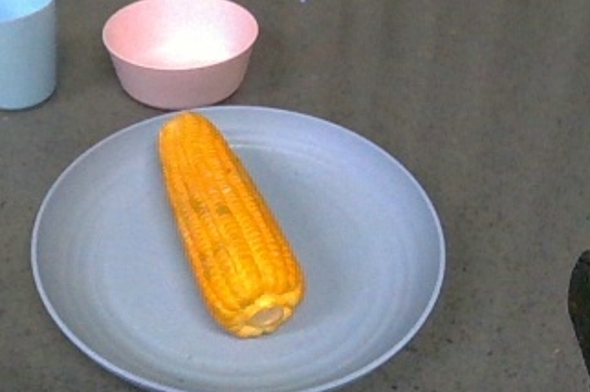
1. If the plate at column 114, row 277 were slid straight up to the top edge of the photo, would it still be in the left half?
yes
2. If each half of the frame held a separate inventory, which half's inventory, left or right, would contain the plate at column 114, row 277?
left
